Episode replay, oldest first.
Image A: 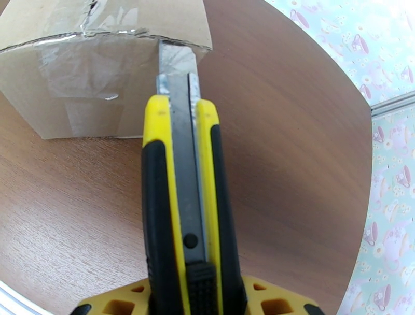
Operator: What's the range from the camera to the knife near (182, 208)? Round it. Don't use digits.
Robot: seven centimetres
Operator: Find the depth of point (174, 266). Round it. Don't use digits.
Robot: six centimetres
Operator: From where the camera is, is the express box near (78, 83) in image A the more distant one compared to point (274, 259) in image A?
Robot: no
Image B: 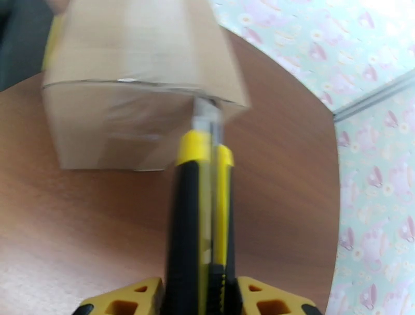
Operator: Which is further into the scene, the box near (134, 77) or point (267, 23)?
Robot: point (267, 23)
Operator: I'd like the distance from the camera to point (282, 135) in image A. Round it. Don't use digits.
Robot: thirty-two centimetres
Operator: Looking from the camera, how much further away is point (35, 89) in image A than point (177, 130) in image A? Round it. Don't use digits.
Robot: two centimetres
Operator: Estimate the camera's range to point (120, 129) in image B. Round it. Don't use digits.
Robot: fifteen centimetres
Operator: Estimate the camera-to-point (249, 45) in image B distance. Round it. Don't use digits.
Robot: forty-six centimetres
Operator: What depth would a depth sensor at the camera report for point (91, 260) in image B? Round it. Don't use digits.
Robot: twenty-one centimetres
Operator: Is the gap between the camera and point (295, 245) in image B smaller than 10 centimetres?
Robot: no
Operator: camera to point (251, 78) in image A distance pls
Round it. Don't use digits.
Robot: thirty-one centimetres
